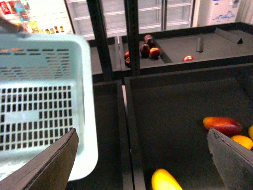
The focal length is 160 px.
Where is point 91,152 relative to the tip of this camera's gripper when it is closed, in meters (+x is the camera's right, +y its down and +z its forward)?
(-0.068, 0.074, 0.172)

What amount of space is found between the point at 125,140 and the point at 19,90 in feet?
1.15

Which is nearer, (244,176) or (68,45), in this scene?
(244,176)

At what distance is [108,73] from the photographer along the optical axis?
0.84 metres

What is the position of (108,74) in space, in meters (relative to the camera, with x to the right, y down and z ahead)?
(-0.100, -0.118, 0.849)

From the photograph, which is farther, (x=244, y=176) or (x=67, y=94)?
(x=67, y=94)

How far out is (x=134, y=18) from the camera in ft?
2.23

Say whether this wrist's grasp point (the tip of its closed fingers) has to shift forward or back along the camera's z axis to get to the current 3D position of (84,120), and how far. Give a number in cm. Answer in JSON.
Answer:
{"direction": "forward", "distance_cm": 19.5}

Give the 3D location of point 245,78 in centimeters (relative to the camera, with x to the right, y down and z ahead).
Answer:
(59.4, -9.0, 78.1)

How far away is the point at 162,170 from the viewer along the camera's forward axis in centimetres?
44.4

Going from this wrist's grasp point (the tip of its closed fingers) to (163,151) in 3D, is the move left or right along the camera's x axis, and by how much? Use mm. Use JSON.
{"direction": "right", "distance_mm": 117}

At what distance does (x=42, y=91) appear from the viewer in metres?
0.46

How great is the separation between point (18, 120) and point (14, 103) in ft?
0.17

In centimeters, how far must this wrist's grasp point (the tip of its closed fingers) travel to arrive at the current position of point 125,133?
44.8

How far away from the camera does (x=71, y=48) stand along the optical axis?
34.7 centimetres

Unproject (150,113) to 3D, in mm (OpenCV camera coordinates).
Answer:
(105, 74, 688)

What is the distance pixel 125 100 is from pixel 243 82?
59.5 cm

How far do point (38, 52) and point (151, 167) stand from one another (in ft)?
1.43

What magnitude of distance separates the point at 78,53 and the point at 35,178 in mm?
324

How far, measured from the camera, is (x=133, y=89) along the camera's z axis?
2.737 ft

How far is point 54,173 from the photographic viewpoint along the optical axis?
72 mm

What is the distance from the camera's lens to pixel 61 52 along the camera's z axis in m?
0.35

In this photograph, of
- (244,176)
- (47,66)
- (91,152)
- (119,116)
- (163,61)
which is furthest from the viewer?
(163,61)

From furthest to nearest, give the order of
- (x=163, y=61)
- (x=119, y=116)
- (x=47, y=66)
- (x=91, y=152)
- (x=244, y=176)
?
(x=163, y=61), (x=119, y=116), (x=47, y=66), (x=91, y=152), (x=244, y=176)

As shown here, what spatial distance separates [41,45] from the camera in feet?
1.07

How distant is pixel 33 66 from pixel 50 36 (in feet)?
0.35

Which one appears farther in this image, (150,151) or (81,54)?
(150,151)
